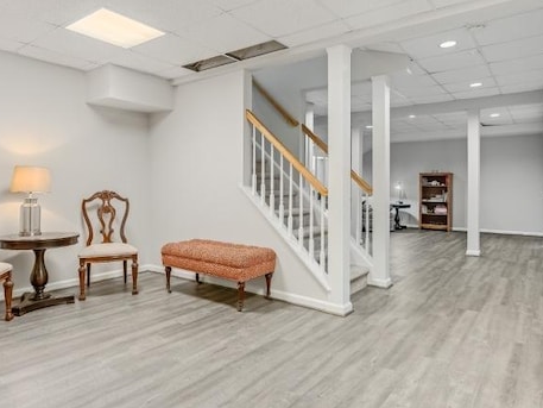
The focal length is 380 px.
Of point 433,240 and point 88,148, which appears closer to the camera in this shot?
point 88,148

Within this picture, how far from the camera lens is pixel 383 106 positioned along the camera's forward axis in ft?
15.2

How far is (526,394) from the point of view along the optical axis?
231 centimetres

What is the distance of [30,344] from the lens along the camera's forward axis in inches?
111

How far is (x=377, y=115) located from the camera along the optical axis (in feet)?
15.3

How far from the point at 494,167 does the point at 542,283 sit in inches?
261

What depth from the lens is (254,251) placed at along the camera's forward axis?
12.6 ft

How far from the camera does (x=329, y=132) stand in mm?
3705

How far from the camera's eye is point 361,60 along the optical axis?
4661 mm

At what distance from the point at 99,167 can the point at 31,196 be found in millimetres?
924

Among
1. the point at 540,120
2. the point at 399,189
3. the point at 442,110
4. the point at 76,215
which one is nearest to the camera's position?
the point at 76,215

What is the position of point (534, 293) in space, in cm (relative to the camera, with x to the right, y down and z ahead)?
(298, 100, 454)

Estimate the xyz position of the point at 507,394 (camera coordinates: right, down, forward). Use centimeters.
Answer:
(135, 108, 230)

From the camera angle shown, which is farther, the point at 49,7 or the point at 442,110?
the point at 442,110

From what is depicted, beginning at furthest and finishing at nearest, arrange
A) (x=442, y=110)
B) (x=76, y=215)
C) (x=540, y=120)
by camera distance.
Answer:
(x=540, y=120), (x=442, y=110), (x=76, y=215)

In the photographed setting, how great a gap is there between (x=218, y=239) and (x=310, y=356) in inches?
85.3

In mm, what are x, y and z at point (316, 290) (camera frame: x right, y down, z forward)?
(435, 839, 3799)

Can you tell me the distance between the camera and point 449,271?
5666 millimetres

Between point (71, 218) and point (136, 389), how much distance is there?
289cm

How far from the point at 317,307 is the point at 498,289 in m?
2.44

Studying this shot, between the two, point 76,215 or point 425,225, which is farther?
point 425,225

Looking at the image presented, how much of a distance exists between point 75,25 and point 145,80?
1.37 metres

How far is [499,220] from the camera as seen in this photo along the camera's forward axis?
418 inches
